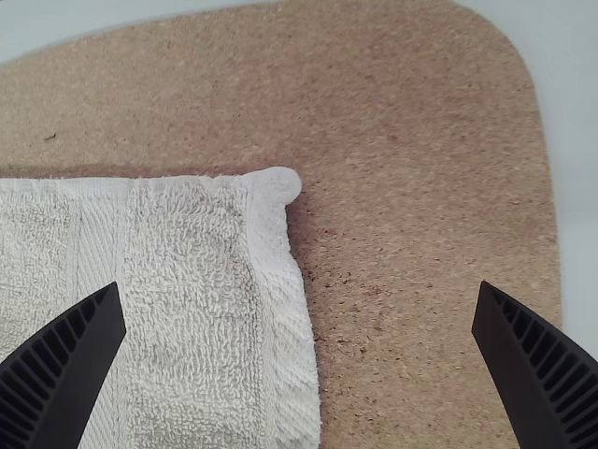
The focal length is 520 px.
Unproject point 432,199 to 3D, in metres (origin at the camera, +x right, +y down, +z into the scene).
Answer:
(0.038, -0.011, 0.149)

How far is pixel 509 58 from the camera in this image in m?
0.153

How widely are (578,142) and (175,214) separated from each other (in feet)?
0.446

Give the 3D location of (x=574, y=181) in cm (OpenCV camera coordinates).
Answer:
(8.7, -1.8, 14.5)

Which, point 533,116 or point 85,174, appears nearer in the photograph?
point 533,116

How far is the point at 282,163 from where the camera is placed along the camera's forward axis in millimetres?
159

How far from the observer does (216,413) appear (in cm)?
14.6

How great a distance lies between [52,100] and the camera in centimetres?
18.3

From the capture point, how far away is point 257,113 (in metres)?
0.163

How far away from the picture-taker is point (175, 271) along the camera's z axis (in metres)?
0.156

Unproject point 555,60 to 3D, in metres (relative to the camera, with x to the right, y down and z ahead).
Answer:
(0.089, -0.063, 0.153)

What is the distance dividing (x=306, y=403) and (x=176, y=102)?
0.109 m

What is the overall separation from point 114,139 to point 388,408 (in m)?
0.130

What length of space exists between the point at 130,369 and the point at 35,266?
57mm

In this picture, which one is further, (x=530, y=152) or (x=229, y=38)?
(x=229, y=38)

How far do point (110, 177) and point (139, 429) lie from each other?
8.7 centimetres

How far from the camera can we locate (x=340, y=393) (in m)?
0.144

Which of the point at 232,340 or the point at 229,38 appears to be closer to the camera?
the point at 232,340

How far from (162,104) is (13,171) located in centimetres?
7.5

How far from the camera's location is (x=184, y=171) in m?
0.164

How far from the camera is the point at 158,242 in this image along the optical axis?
15.9 centimetres
